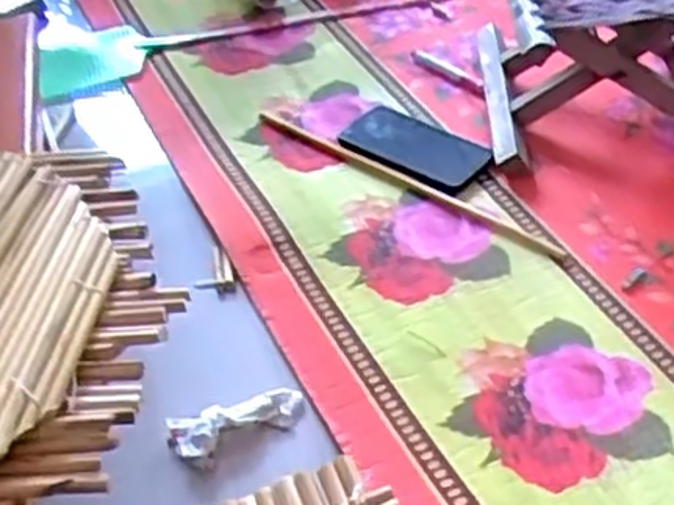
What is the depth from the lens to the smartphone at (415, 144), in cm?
106.6
